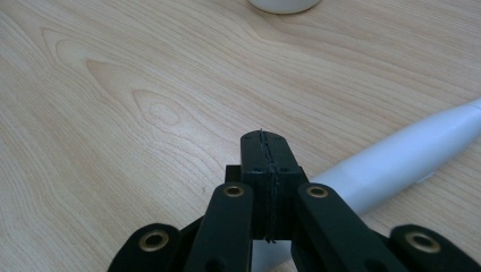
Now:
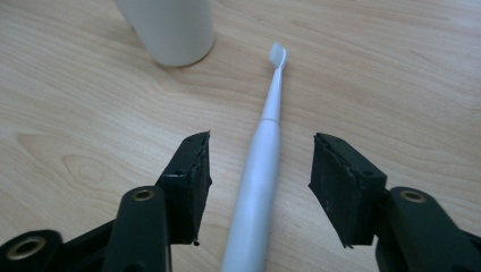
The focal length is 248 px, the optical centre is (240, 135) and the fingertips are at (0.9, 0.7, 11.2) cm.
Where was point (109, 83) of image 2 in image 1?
[194, 21]
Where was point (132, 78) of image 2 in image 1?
[221, 20]
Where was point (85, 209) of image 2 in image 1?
[153, 152]
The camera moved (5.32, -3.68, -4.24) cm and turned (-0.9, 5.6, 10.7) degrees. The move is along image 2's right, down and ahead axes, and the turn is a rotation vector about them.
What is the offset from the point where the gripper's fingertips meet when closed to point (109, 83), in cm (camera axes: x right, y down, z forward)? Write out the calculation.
In image 1: (194, 21)
Lens distortion: small
Corrected for the turn = (194, 21) rotated by (0.9, -5.6, -10.7) degrees = (146, 26)
Disparity in y = 26 - 83 = -57 px
Pixels from centre = 26 - 135 = -109 px
Depth = (focal length · move down - pixels from centre · move ahead) / disparity = (248 · (-3.68) - (-109) · (-4.24)) / (-57) = (-912.64 - 462.16) / (-57) = -1374.8 / (-57) = 24.1 cm
Right of the camera ≈ -12.8 cm
Down from the camera ≈ -5.2 cm
Offset = (right, down, depth) - fingertips = (-12.8, -5.2, 24.1) - (0.9, 0.7, 11.2) = (-13.7, -5.9, 12.9) cm
Between the fingers? no
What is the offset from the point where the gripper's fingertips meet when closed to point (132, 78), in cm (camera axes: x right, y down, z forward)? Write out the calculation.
In image 1: (221, 20)
Lens distortion: small
Corrected for the turn = (221, 20) rotated by (0.9, -5.6, -10.7) degrees = (174, 21)
Disparity in y = 21 - 78 = -57 px
Pixels from centre = 21 - 135 = -114 px
Depth = (focal length · move down - pixels from centre · move ahead) / disparity = (248 · (-3.68) - (-114) · (-4.24)) / (-57) = (-912.64 - 483.36) / (-57) = -1396 / (-57) = 24.5 cm
Right of the camera = (x - centre x) · depth / focal length = (132 - 240) · 24.5 / 248 = -10.7 cm
Down from the camera = (y - centre y) · depth / focal length = (78 - 135) · 24.5 / 248 = -5.6 cm
Offset = (right, down, depth) - fingertips = (-10.7, -5.6, 24.5) - (0.9, 0.7, 11.2) = (-11.6, -6.3, 13.3) cm
Between the fingers? no
